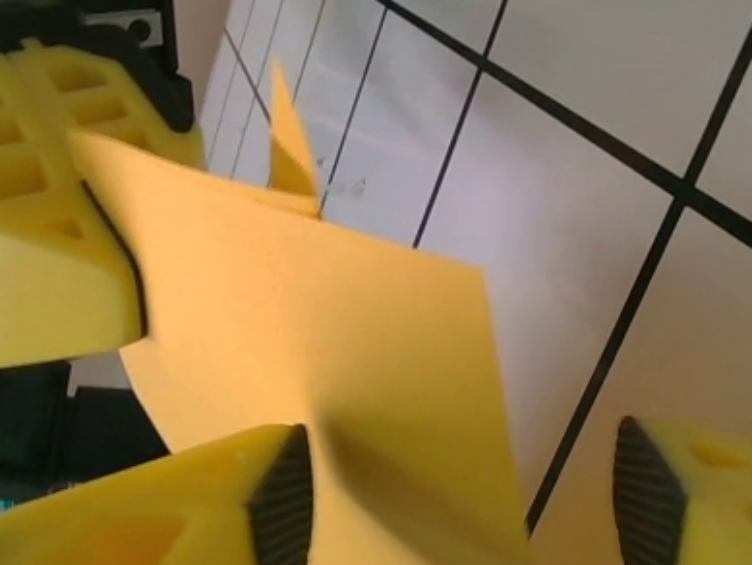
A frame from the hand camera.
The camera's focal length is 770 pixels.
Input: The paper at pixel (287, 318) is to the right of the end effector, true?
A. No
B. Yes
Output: A. No
